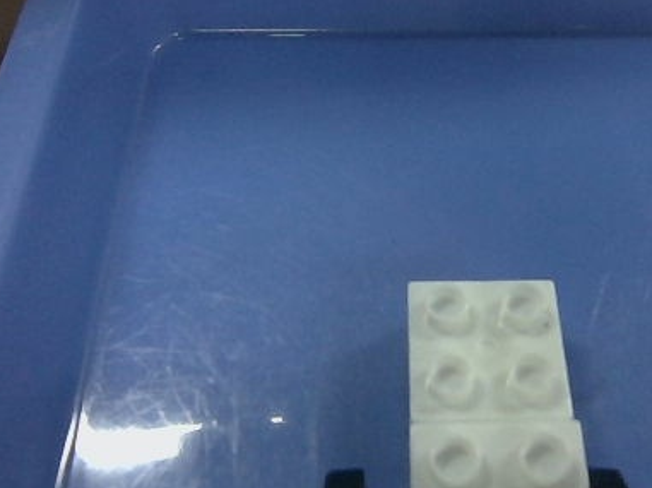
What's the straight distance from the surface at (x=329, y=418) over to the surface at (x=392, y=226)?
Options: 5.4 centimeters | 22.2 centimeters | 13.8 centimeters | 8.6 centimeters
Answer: 5.4 centimeters
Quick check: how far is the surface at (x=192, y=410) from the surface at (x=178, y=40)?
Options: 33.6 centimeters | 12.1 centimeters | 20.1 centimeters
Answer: 12.1 centimeters
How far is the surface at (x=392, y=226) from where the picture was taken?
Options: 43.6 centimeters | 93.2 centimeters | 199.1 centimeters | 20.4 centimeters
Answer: 20.4 centimeters
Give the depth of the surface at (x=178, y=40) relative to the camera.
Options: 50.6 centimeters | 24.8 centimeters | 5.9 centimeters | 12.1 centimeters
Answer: 24.8 centimeters
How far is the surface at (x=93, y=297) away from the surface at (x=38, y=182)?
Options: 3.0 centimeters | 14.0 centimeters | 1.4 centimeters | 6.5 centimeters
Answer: 3.0 centimeters
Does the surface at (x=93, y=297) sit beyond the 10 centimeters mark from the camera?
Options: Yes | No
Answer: Yes
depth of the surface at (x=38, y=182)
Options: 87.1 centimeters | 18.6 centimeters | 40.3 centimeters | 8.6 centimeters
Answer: 18.6 centimeters
